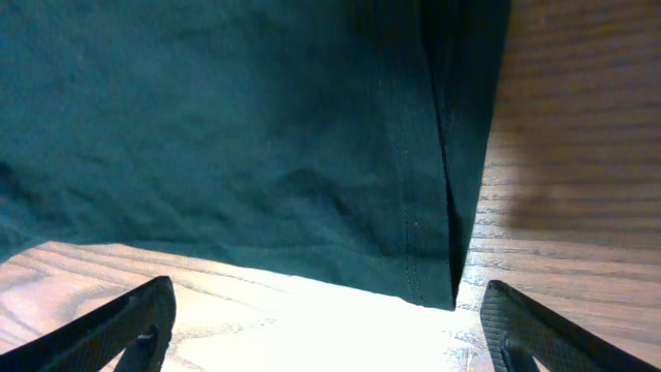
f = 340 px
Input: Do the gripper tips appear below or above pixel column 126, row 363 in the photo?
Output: above
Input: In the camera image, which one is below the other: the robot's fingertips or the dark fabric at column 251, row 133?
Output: the robot's fingertips
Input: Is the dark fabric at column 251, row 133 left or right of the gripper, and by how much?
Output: left: 3 cm
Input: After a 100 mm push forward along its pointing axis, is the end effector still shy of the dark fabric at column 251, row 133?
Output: no
